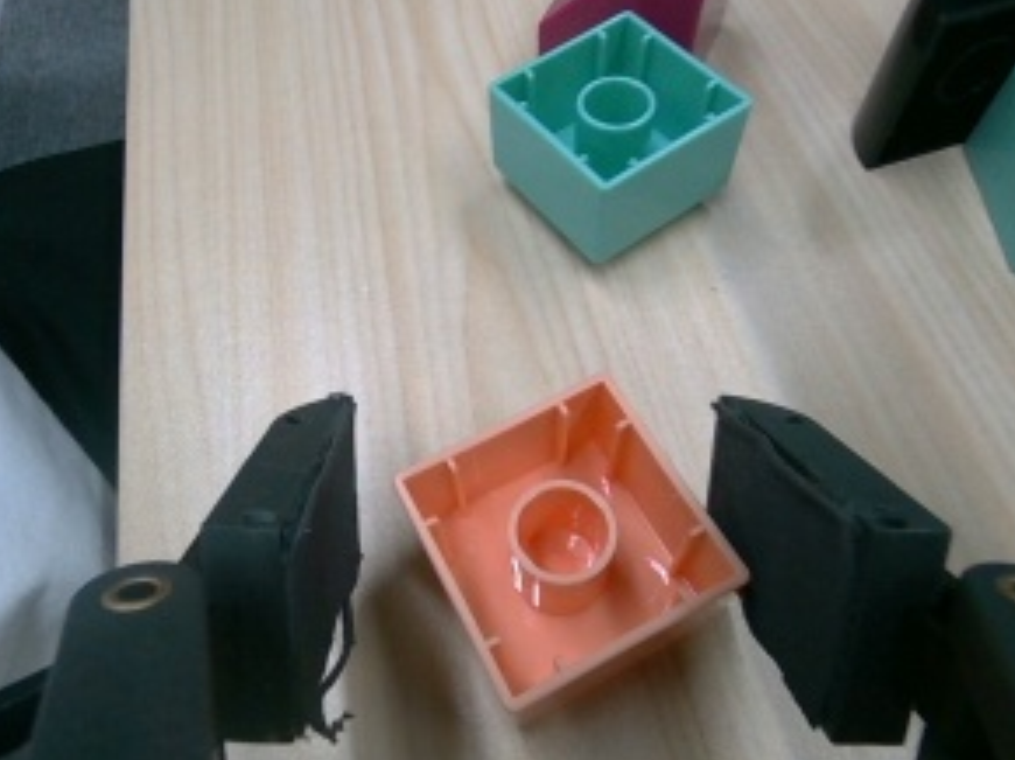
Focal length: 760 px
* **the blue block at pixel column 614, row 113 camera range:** 14 cm
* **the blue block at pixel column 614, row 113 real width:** 4 cm
